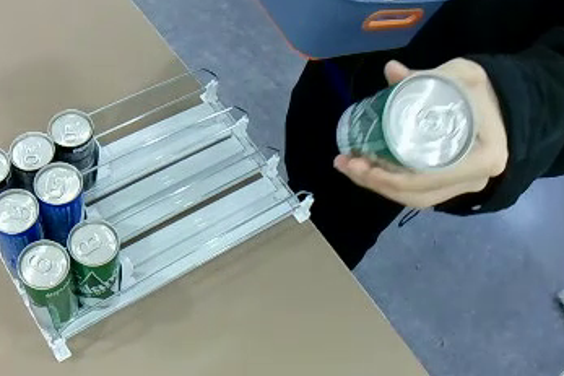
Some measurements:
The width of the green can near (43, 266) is 4.6 cm.
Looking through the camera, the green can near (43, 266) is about 54.4 cm away.
